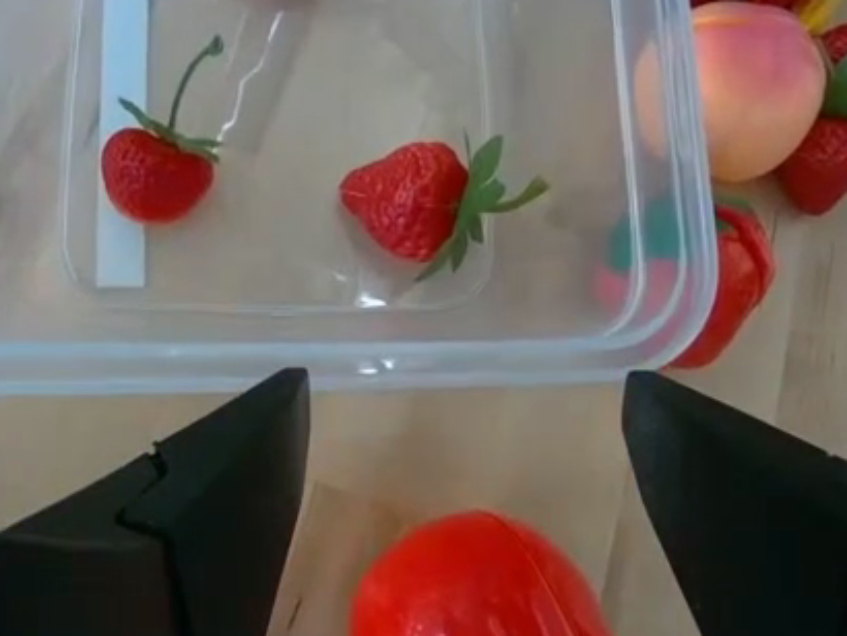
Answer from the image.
Say the move that gets the fingers lined up with the cherry at column 158, row 174. Roughly is fine.
=> 7 cm to the left, then 2 cm up
in gripper-cam coordinates, is the red round fruit at column 465, row 585 an up move or a down move?
=> down
Euclidean distance, fingertips → the strawberry at column 414, row 197? Roughly is fine.
=> ~8 cm
